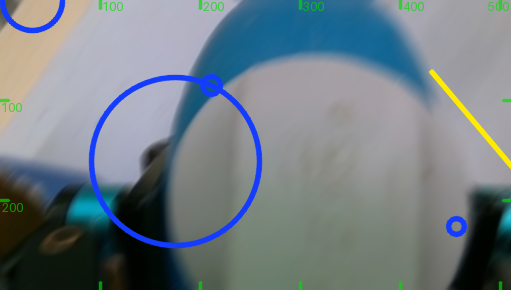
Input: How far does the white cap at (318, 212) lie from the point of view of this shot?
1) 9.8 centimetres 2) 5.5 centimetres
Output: 2
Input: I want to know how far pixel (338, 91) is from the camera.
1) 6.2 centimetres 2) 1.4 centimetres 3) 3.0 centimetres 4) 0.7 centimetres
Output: 1
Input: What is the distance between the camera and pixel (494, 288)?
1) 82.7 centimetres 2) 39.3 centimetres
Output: 2
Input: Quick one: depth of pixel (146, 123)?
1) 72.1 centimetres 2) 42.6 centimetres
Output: 2
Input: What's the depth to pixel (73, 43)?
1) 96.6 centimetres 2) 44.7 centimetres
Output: 2
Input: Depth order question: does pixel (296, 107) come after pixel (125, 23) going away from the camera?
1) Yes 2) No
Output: 2
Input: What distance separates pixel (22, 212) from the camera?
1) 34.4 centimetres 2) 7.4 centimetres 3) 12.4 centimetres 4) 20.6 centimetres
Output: 1
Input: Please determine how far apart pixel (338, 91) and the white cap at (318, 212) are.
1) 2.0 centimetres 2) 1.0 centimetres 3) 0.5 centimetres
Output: 1
